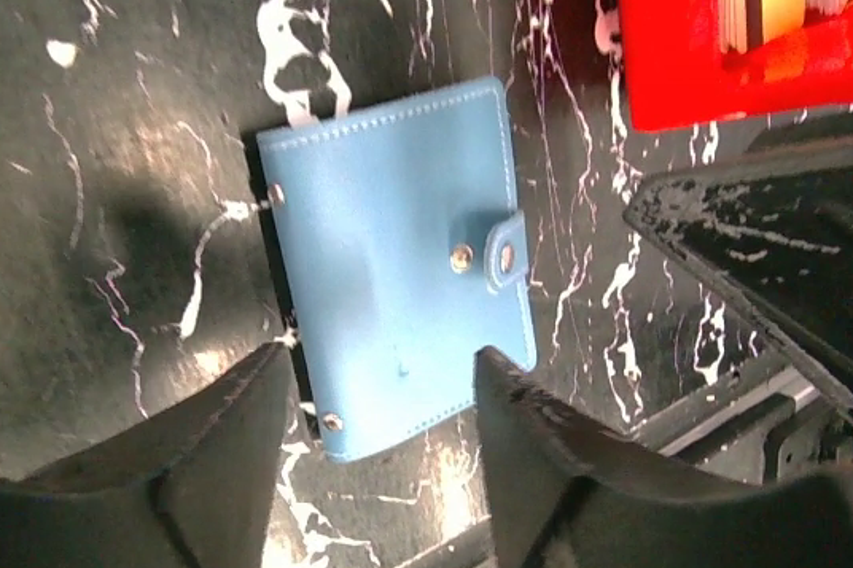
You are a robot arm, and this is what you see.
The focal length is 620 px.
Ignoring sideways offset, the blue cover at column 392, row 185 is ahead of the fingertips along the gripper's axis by 55 mm.
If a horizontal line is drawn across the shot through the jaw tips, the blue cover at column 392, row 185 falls above it.
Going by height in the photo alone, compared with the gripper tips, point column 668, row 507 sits lower.
